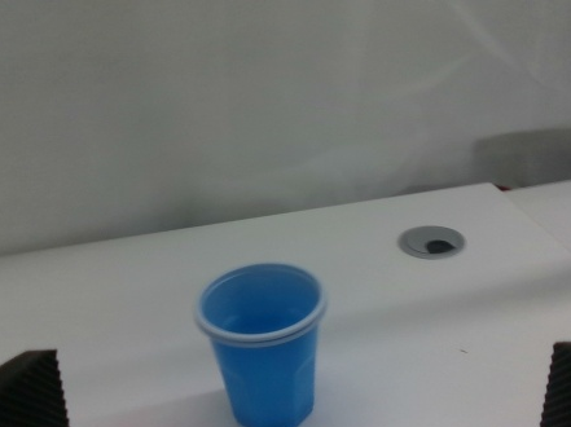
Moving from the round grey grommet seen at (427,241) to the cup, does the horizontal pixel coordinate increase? no
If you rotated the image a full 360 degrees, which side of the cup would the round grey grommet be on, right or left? right
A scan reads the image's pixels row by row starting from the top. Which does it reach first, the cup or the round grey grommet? the round grey grommet
